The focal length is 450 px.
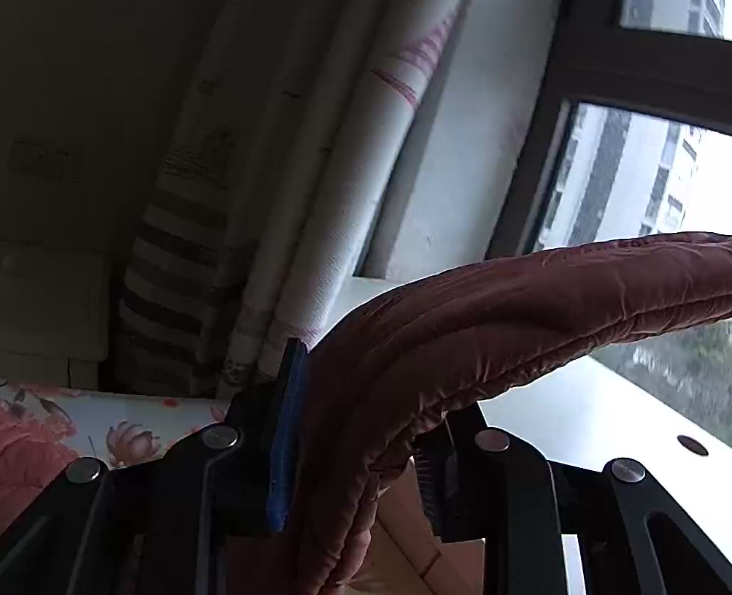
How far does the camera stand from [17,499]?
0.604ft

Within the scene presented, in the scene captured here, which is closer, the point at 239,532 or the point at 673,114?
the point at 239,532

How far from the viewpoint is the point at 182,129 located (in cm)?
66.5

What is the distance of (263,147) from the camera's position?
51.5cm

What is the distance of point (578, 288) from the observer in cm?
8.1

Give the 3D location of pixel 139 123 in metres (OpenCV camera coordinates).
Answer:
(-0.488, -0.363, 0.828)

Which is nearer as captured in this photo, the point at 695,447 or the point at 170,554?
the point at 170,554

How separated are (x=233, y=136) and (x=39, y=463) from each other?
1.846ft

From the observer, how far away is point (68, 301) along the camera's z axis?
0.68 metres

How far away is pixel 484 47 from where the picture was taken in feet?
1.95

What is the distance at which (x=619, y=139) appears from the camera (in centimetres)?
63.2

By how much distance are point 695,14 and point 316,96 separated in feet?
2.14

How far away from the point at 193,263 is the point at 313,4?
440mm

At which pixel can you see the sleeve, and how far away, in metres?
[566, 302], 0.080 metres

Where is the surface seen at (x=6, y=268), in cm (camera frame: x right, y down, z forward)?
(-69.9, -3.3, 67.1)

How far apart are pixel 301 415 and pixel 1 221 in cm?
102.3

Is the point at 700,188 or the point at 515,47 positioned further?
the point at 515,47

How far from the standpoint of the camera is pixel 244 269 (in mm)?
572
